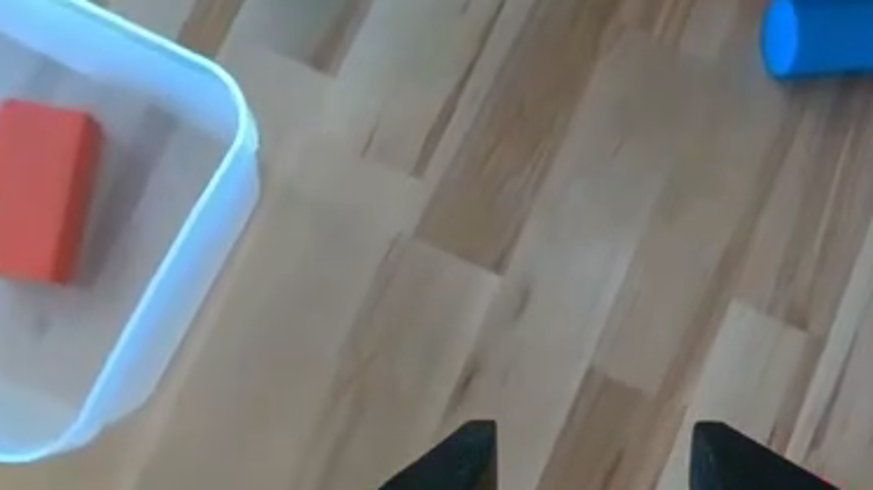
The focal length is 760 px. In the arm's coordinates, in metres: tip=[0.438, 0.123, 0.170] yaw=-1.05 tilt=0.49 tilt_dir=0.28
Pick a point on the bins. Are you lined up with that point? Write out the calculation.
Bins: at (47, 288)
Spot straight below the gripper: (508, 440)
Offset right in the image ≈ -0.165 m
Offset up in the image ≈ 0.056 m
Image right, in the arm's axes = (cos(yaw), sin(yaw)) = (cos(-1.05), sin(-1.05)) = (0.498, -0.867)
Image up, in the arm's axes = (-sin(yaw), cos(yaw)) = (0.867, 0.498)
Move = offset right × image right + offset up × image up = -0.165 × (0.498, -0.867) + 0.056 × (0.867, 0.498) = (-0.034, 0.171) m
New position = tip + move = (0.438, 0.123) + (-0.034, 0.171) = (0.404, 0.294) m
Length of the move = √((-0.034)² + 0.171²) = 0.174 m
Lined up (within 0.02 m)? 0.174 ≥ 0.02, so no
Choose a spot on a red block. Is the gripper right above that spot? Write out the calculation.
Red block: at (31, 187)
Spot straight below the gripper: (508, 440)
Offset right in the image ≈ -0.164 m
Offset up in the image ≈ 0.086 m
Image right, in the arm's axes = (cos(yaw), sin(yaw)) = (cos(-1.05), sin(-1.05)) = (0.498, -0.867)
Image up, in the arm's axes = (-sin(yaw), cos(yaw)) = (0.867, 0.498)
Move = offset right × image right + offset up × image up = -0.164 × (0.498, -0.867) + 0.086 × (0.867, 0.498) = (-0.007, 0.185) m
New position = tip + move = (0.438, 0.123) + (-0.007, 0.185) = (0.431, 0.308) m
Length of the move = √((-0.007)² + 0.185²) = 0.185 m
Lined up (within 0.02 m)? 0.185 ≥ 0.02, so no
